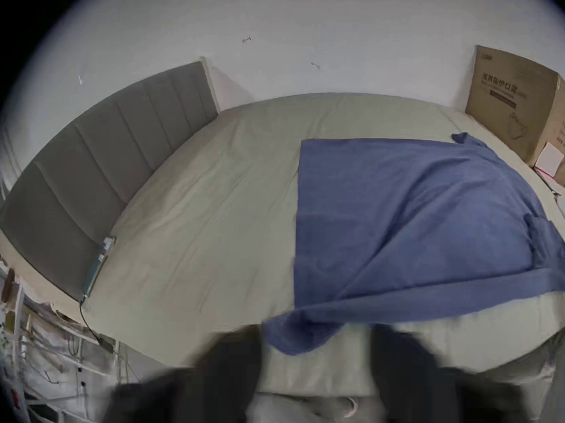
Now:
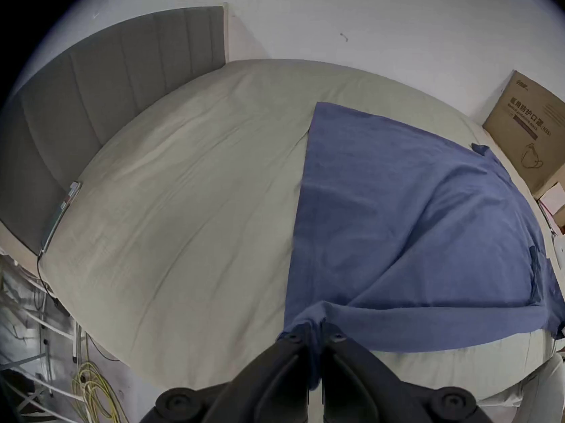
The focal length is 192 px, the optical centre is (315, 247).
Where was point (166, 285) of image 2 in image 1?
[207, 303]
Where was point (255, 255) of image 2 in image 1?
[270, 272]
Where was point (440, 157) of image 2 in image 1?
[416, 160]
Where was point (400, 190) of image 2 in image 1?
[379, 200]
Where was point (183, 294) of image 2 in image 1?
[221, 307]
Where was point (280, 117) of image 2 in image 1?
[275, 161]
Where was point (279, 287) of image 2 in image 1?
[290, 291]
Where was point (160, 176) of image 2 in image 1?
[188, 225]
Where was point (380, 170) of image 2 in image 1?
[361, 187]
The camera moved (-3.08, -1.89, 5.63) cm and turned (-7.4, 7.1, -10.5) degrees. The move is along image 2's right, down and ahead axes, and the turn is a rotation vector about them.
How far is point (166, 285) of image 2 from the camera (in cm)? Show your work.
Match in image 1: (207, 303)
Lens distortion: too large to triangulate
Depth ≈ 14.0 cm
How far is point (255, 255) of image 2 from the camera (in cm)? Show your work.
Match in image 1: (270, 272)
Lens distortion: small
With the camera's turn undone = (270, 272) rotated by (7.4, -7.1, 10.5) degrees = (243, 237)
Parallax in y = 237 - 255 = -18 px
Pixels from centre = 237 - 247 = -10 px
Depth = (focal length × move down - pixels from centre × move ahead) / parallax = (192 × (-1.89) - (-10) × 5.63) / (-18) = (-362.88 - (-56.3)) / (-18) = -306.58 / (-18) = 17.0 cm
